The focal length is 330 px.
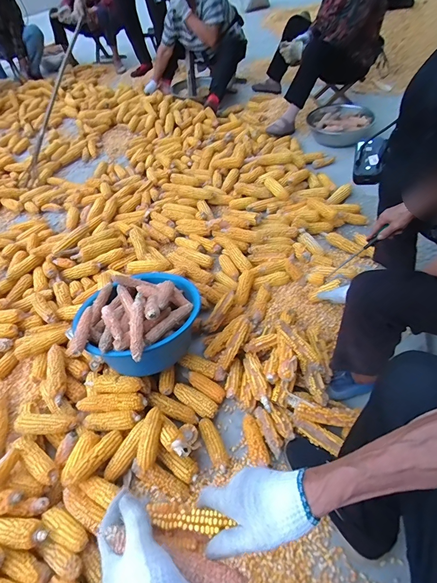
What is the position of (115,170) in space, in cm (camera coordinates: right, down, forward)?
(-54.4, -63.9, 174.9)

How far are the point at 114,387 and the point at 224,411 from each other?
1.016 ft

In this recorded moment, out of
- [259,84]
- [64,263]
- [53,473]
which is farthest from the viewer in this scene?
[259,84]

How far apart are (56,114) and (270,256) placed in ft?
6.60

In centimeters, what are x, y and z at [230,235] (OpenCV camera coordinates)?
(4.8, -22.4, 131.5)

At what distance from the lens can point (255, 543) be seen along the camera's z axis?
362mm

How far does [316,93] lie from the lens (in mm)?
2065

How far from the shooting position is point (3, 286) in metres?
1.21

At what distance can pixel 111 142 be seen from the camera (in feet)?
6.80

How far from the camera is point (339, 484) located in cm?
36.9

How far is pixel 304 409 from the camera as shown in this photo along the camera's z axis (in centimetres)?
83.4

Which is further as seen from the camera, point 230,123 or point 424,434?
point 230,123

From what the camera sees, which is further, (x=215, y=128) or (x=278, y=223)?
(x=215, y=128)

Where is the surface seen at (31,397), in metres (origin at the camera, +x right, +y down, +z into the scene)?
(-0.546, 0.309, 0.964)

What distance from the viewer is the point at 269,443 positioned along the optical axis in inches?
32.83

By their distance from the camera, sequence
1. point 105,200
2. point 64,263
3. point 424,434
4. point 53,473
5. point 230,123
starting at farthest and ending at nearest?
point 230,123
point 105,200
point 64,263
point 53,473
point 424,434

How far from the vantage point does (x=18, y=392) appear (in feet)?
3.25

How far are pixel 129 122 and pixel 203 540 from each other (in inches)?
89.54

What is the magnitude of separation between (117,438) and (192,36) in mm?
2266

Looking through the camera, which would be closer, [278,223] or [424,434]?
[424,434]

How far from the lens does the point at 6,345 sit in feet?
3.37

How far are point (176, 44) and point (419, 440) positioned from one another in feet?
8.67

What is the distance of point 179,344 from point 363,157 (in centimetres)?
66.7
